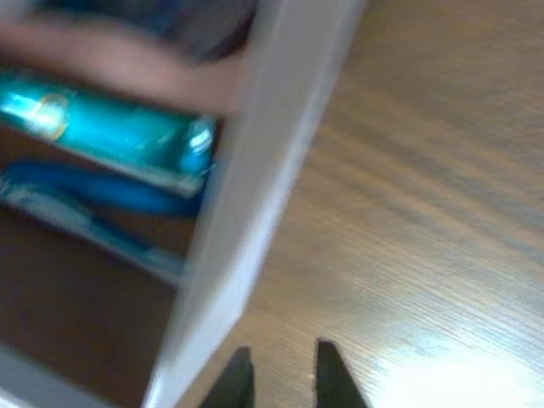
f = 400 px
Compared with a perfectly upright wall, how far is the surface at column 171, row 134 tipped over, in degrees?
69°
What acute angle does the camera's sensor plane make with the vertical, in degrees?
71°
